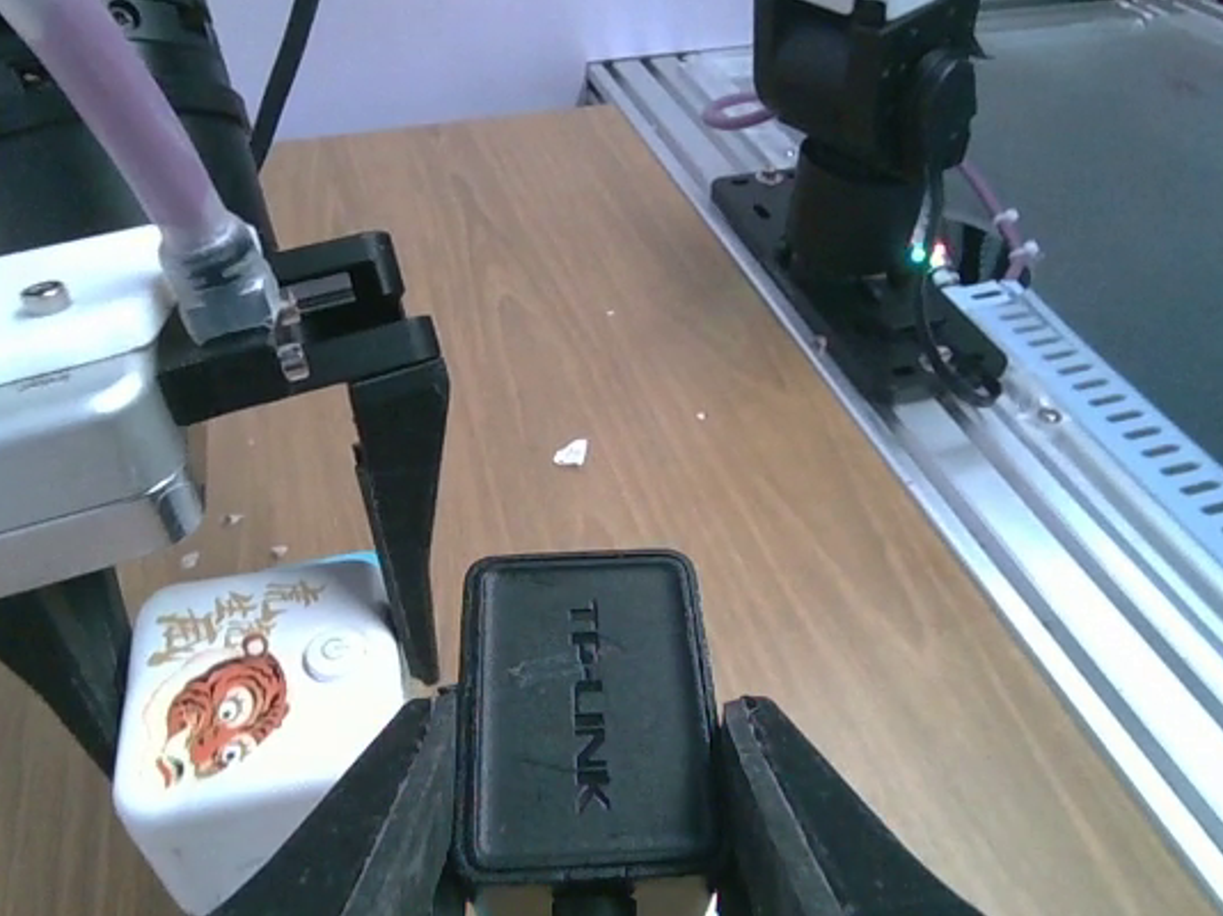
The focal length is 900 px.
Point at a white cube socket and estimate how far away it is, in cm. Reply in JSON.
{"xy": [269, 672], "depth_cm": 18.9}
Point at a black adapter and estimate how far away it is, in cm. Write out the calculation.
Pixel: (585, 756)
Endpoints: (459, 763), (713, 763)
Size in the image = 713 − 459 = 254 px
Real size ≈ 2.4 cm
Depth = focal length × real size ÷ size in the image = 900 × 2.4 ÷ 254 = 8.5 cm
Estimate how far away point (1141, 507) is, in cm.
34.7
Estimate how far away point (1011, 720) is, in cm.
28.2
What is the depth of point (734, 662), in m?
0.296
